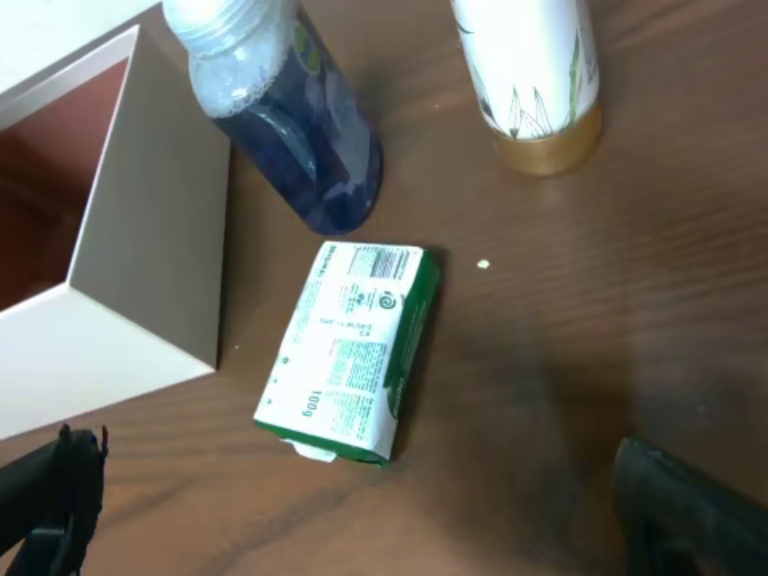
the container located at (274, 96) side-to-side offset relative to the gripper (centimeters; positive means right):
-3.4
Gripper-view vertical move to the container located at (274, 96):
up
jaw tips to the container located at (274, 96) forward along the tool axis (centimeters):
15.8
